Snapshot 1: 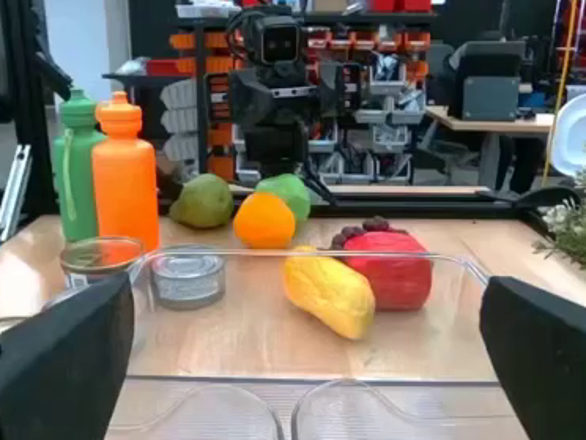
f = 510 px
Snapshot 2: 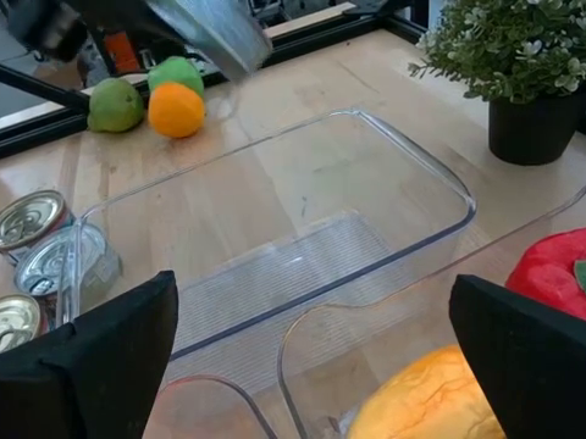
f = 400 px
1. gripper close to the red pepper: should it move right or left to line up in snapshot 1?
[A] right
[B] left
A
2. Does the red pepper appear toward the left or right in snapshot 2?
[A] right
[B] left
A
